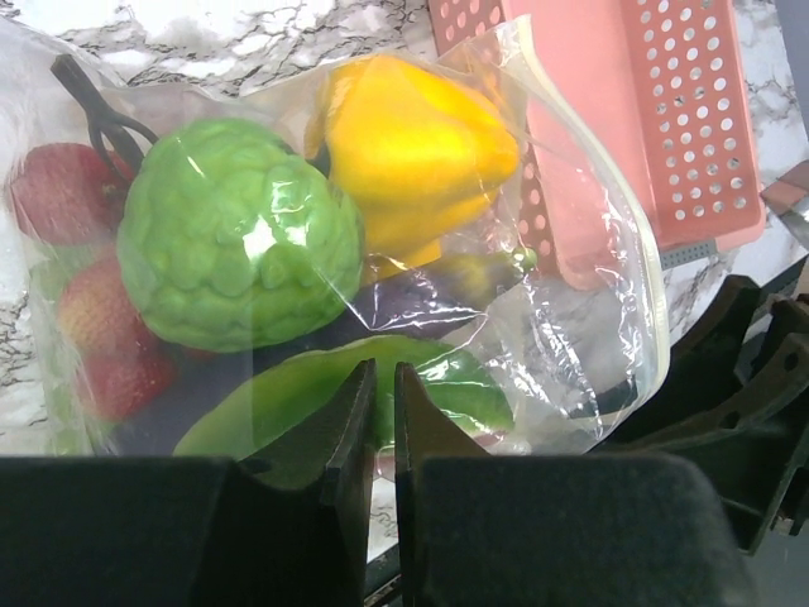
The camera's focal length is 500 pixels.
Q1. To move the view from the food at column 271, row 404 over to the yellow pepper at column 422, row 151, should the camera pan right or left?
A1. Right.

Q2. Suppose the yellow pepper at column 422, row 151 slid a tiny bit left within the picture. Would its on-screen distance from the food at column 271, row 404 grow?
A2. No.

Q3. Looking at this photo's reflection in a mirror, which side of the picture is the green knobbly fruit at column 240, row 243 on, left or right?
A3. Right.

